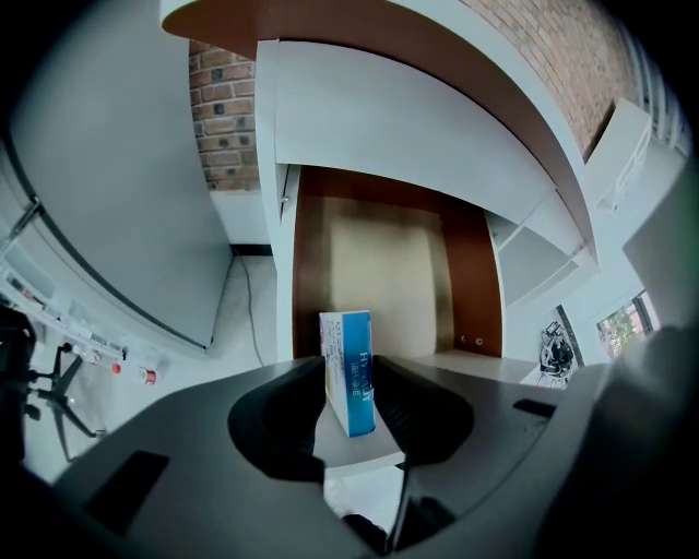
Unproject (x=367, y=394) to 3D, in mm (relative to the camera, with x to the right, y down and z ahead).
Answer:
(13, 73, 93)

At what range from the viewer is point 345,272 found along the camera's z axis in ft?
0.886

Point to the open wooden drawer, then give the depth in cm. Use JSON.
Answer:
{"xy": [382, 252], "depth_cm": 29.4}

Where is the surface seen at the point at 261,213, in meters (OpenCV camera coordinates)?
(-0.417, -0.324, 0.715)

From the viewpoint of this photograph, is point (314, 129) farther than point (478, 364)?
No

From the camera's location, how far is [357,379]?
0.310ft

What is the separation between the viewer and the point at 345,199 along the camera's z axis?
0.302 metres

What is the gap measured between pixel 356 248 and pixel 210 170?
2.387ft

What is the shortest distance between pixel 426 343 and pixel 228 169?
888 millimetres

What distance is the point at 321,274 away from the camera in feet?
0.855

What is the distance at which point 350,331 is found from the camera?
0.098 metres

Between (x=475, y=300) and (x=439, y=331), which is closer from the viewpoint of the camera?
(x=475, y=300)

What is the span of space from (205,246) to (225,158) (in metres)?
0.360

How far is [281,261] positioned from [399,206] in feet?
0.904

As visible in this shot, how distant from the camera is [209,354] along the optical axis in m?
0.569

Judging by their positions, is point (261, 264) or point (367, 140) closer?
point (367, 140)

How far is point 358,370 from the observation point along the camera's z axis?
95 mm

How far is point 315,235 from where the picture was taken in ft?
0.892
